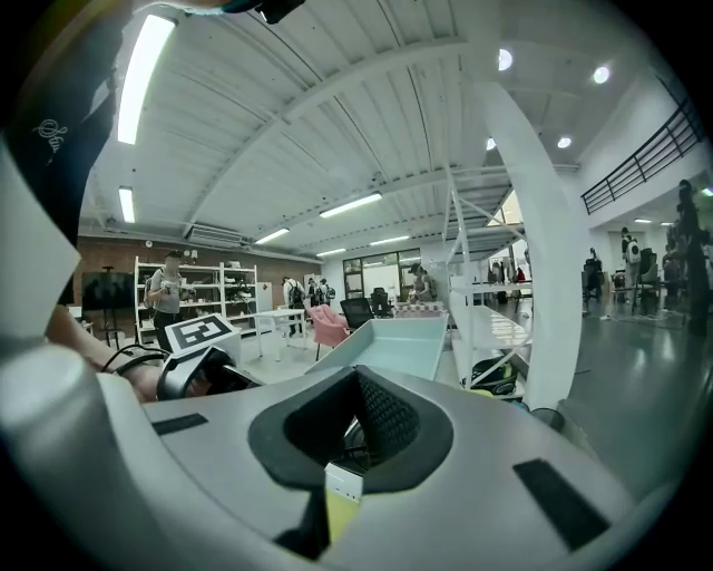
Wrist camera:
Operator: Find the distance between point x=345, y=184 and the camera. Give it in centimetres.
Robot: about 263.2 centimetres
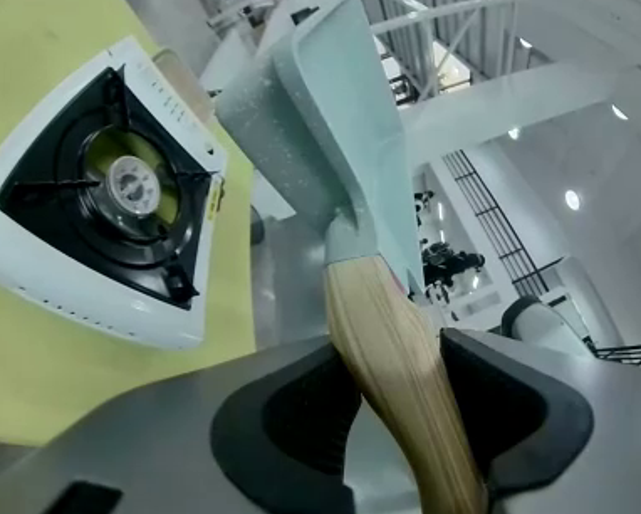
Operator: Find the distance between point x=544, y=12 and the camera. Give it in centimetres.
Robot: about 92.5 centimetres
